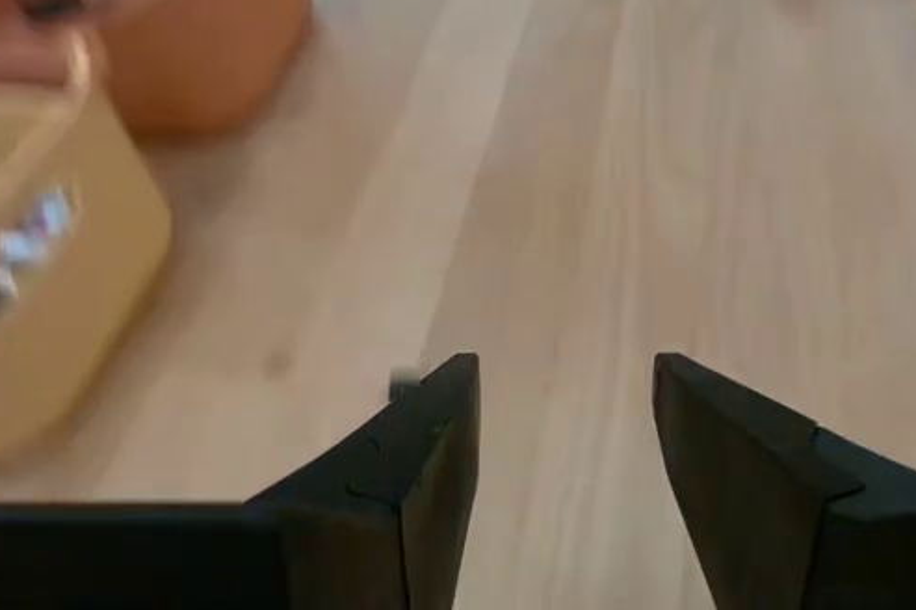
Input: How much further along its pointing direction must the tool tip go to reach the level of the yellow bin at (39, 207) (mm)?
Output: approx. 83 millimetres
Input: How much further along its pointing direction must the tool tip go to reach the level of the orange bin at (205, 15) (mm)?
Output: approx. 164 millimetres
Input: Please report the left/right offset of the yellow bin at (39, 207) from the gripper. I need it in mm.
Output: left by 156 millimetres
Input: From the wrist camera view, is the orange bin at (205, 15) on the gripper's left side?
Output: yes
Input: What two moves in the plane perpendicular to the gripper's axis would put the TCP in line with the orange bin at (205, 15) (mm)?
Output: left by 134 millimetres, then up by 74 millimetres
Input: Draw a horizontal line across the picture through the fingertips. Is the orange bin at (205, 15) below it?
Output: no
